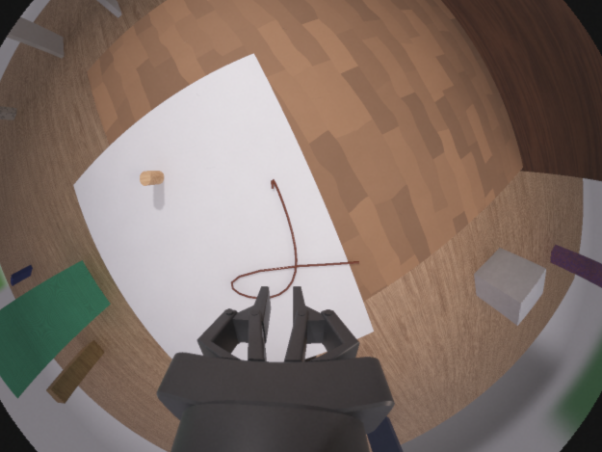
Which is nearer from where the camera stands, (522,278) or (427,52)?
(427,52)

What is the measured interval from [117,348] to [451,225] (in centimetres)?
231.0

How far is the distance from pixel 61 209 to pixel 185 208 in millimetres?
1709

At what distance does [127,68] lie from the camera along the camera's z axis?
0.753 ft

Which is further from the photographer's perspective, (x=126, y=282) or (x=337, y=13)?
(x=126, y=282)

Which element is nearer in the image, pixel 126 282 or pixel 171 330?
pixel 126 282

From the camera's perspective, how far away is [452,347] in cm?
140.9

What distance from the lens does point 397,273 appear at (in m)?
0.36

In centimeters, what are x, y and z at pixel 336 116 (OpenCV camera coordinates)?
(5.3, -16.2, 28.8)

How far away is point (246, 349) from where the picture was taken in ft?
1.22

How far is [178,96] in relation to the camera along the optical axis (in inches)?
10.21

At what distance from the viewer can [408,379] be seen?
1.45m

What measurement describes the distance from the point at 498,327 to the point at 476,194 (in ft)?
8.02

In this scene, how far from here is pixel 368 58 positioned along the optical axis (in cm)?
26.7

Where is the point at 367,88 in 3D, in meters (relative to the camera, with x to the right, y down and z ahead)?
(0.105, -0.216, 0.280)

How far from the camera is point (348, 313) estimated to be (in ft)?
1.20

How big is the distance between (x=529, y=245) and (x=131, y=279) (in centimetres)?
275.2
